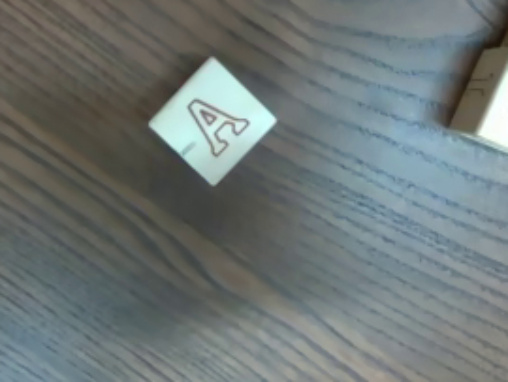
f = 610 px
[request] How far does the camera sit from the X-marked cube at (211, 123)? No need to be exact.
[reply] approx. 193 millimeters
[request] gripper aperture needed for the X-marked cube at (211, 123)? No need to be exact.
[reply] approx. 30 millimeters
